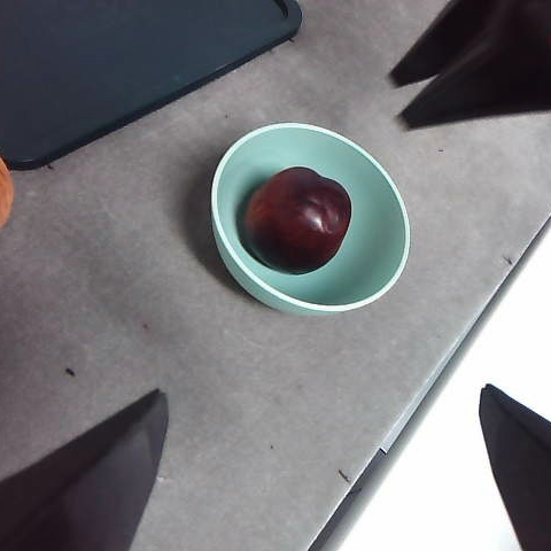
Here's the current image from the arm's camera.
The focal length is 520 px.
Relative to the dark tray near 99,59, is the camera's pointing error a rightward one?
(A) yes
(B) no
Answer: (A) yes
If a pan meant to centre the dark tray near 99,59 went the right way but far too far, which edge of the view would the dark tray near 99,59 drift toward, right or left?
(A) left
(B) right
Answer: (B) right
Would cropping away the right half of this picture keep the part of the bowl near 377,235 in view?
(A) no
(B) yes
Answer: (A) no
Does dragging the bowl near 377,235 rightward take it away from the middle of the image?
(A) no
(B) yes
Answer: (B) yes
